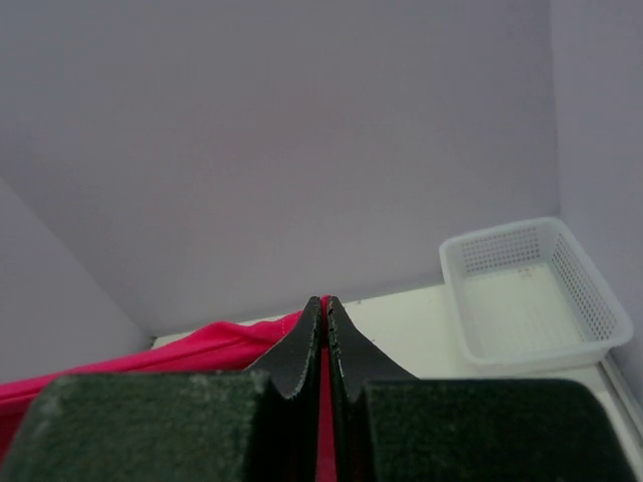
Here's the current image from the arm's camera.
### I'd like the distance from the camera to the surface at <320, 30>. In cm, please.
About 67.5 cm.

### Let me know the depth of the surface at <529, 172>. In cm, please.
About 79.9 cm.

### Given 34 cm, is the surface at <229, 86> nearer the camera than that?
No.

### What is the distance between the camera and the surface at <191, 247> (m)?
About 1.004 m.

